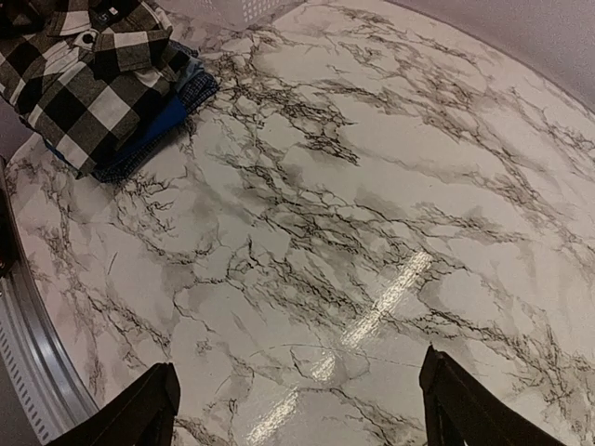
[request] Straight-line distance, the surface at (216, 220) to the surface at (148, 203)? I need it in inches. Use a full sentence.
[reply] Taking depth into account, the surface at (216, 220) and the surface at (148, 203) are 3.8 inches apart.
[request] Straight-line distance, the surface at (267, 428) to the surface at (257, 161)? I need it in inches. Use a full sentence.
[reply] Taking depth into account, the surface at (267, 428) and the surface at (257, 161) are 10.6 inches apart.
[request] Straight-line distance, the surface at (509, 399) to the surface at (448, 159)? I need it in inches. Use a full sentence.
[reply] Taking depth into account, the surface at (509, 399) and the surface at (448, 159) are 9.8 inches apart.
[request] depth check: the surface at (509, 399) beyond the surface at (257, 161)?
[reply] no
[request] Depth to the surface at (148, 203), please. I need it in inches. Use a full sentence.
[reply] The z-distance from the camera to the surface at (148, 203) is 13.8 inches.
